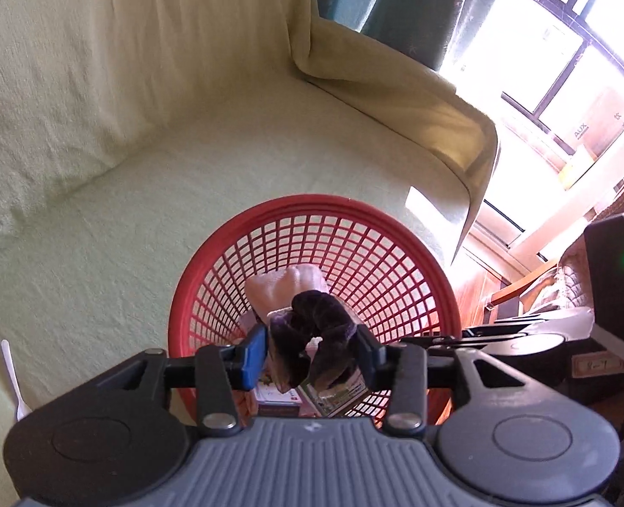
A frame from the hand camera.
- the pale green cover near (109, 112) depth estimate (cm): 35.8
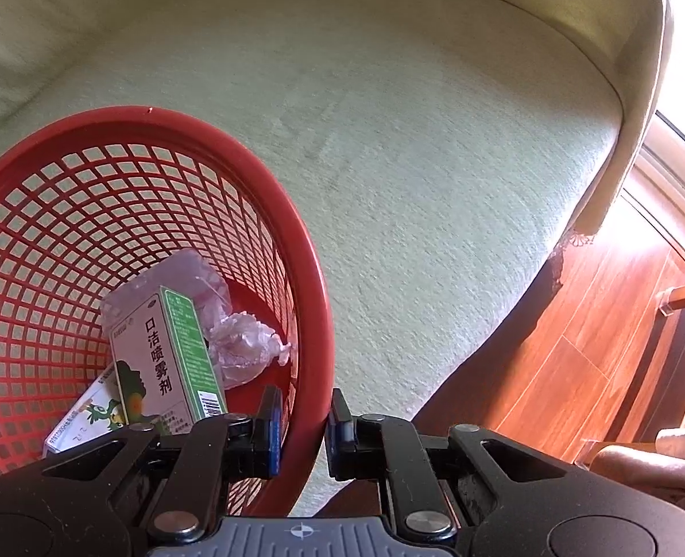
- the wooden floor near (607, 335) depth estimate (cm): 74.7
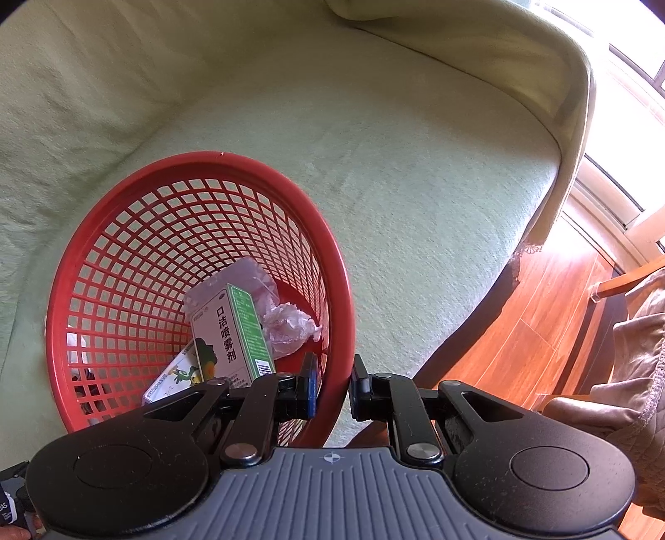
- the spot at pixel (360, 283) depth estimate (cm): 33.9
